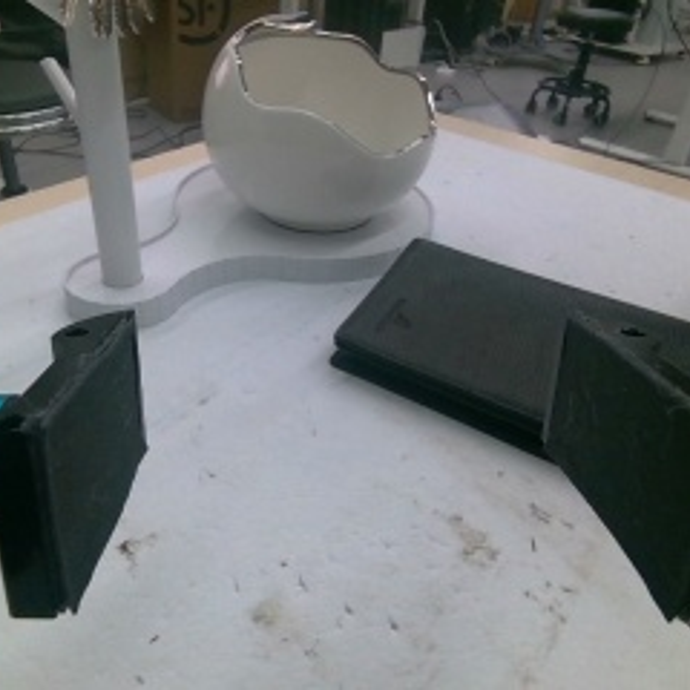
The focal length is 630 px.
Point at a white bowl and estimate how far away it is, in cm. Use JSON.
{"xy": [317, 119], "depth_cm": 30.4}
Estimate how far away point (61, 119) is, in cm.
103.7
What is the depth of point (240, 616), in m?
0.189
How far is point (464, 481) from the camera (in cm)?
23.7
